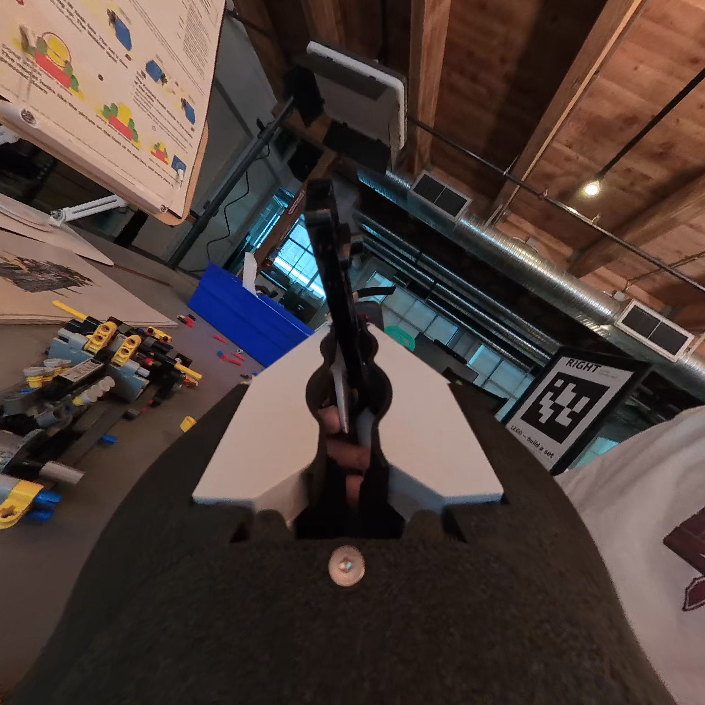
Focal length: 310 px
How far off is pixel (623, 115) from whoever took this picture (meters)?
2.346 m

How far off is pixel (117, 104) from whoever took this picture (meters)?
0.436 m

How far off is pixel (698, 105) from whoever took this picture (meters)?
2.034 m

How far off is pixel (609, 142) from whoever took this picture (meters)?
2.579 m

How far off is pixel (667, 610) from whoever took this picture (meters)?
0.181 m

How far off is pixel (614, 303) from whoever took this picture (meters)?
3.330 m

